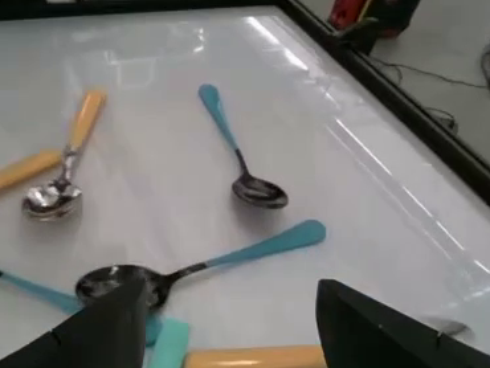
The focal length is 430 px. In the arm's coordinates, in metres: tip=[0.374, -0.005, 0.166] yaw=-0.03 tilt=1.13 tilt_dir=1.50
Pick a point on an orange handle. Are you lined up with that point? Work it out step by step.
Orange handle: pixel (254, 363)
Spot straight below the gripper: below the picture
Error right in the picture: about 0.042 m
Error up in the picture: about 0.061 m
Picture right, in the arm's axes = (cos(yaw), sin(yaw)) = (cos(-0.03), sin(-0.03)) = (1.000, -0.030)
Picture up, in the arm's axes = (-sin(yaw), cos(yaw)) = (0.030, 1.000)
Move = error right * picture right + error up * picture up = 0.042 * (1.000, -0.030) + 0.061 * (0.030, 1.000) = (0.044, 0.060) m
New position = tip + move = (0.374, -0.005) + (0.044, 0.060) = (0.418, 0.055) m
Distance to move = sqrt(0.044^2 + 0.060^2) = 0.074 m
Lined up (within 0.02 m)? 0.074 >= 0.02, so no
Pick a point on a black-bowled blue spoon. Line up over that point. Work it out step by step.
Black-bowled blue spoon: pixel (201, 265)
Spot straight below the gripper: below the picture
Error right in the picture: about 0.009 m
Error up in the picture: about 0.131 m
Picture right, in the arm's axes = (cos(yaw), sin(yaw)) = (cos(-0.03), sin(-0.03)) = (1.000, -0.030)
Picture up, in the arm's axes = (-sin(yaw), cos(yaw)) = (0.030, 1.000)
Move = error right * picture right + error up * picture up = 0.009 * (1.000, -0.030) + 0.131 * (0.030, 1.000) = (0.013, 0.131) m
New position = tip + move = (0.374, -0.005) + (0.013, 0.131) = (0.387, 0.126) m
Distance to move = sqrt(0.013^2 + 0.131^2) = 0.132 m
Already lined up (within 0.02 m)? 0.132 >= 0.02, so no
